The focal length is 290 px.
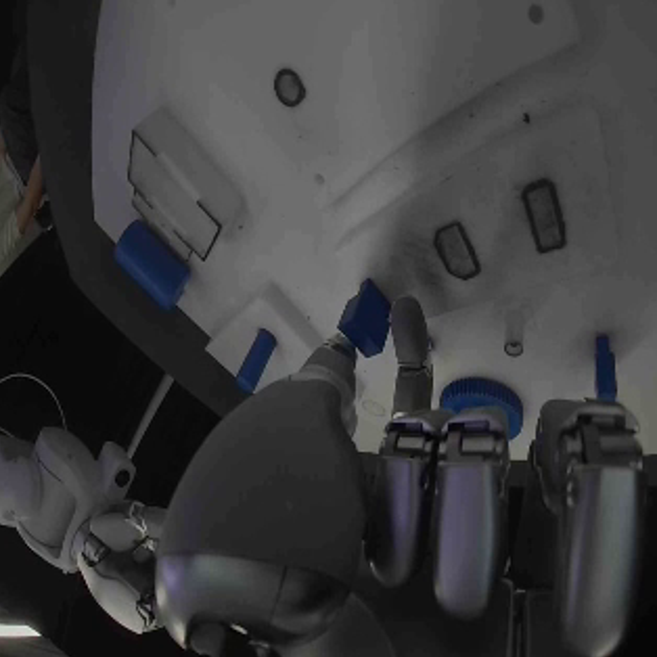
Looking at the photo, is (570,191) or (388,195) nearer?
(570,191)

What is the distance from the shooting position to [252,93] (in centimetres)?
10.7

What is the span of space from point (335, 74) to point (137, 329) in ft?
1.944

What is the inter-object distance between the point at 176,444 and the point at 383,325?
196.2cm

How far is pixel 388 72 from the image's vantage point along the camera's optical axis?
0.080 m

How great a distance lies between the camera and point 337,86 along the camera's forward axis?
0.091 meters

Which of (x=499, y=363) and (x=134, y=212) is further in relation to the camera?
(x=134, y=212)

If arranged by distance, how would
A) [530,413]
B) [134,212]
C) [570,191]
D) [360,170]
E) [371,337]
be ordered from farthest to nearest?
[134,212] > [530,413] > [371,337] > [360,170] > [570,191]

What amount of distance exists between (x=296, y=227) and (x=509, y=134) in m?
0.111

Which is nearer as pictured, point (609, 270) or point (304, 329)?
point (609, 270)

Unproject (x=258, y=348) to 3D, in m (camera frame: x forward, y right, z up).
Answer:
(0.219, -0.054, -0.011)

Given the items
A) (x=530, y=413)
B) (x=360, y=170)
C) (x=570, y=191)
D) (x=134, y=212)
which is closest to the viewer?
(x=570, y=191)

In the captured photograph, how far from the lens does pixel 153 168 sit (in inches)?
5.57

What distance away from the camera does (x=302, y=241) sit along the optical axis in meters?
0.164

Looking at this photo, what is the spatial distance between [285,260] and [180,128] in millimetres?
89

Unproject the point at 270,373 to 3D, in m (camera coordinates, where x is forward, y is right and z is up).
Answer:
(0.277, -0.056, -0.034)

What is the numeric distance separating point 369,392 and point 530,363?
0.139m

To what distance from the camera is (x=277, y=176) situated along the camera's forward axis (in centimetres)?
14.0

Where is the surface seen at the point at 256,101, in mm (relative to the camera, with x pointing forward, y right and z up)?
(108, -32, 77)

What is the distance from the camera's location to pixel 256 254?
189 mm

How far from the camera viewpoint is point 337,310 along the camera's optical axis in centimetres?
19.1

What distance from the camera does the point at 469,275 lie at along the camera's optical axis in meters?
0.117

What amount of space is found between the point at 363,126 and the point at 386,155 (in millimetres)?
12
